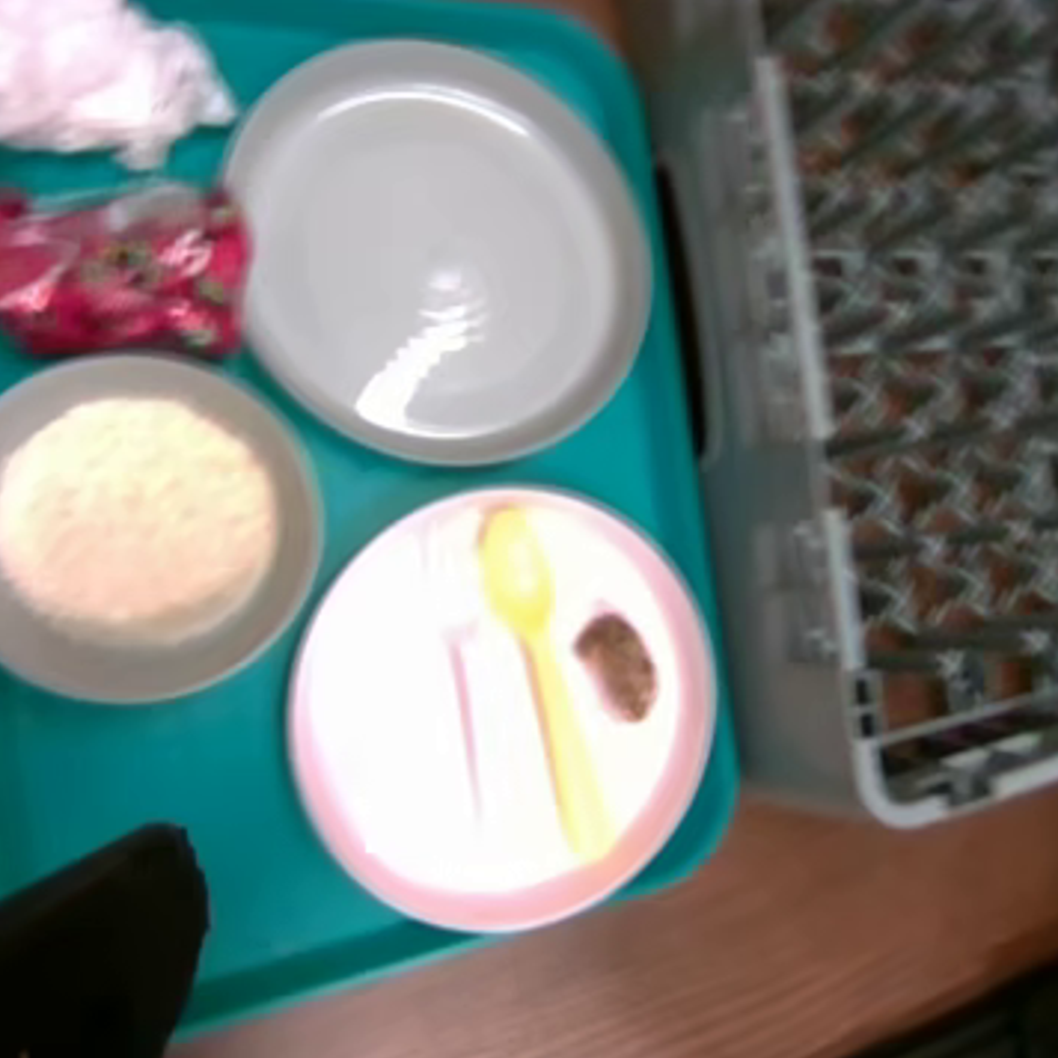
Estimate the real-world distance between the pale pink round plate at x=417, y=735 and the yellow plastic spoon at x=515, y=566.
83 millimetres
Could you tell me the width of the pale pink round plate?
188 millimetres
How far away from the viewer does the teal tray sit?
359 millimetres
